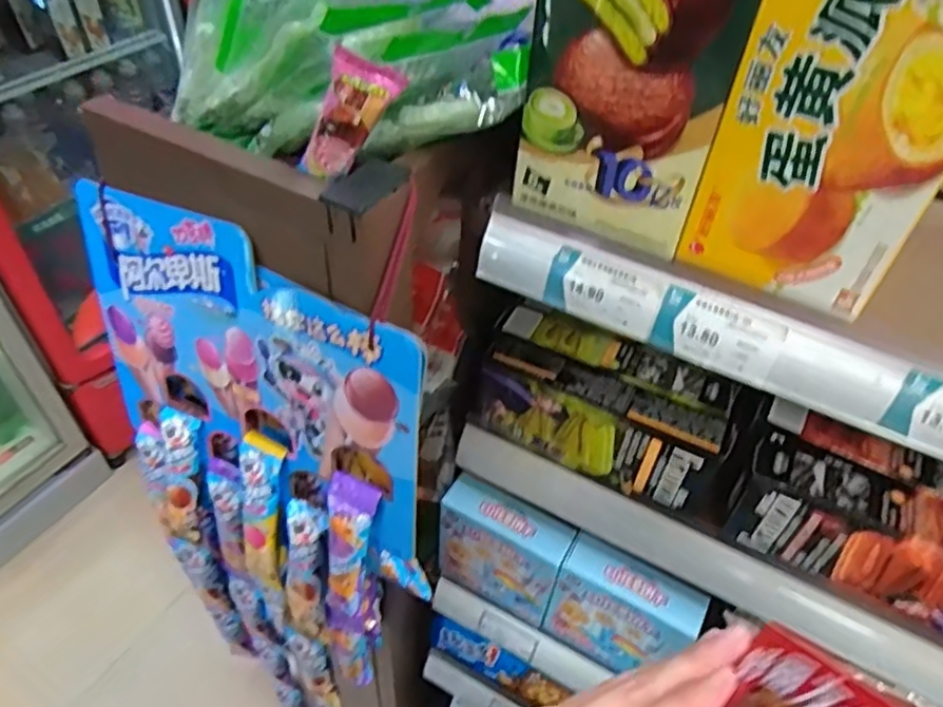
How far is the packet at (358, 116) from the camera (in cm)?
37.1
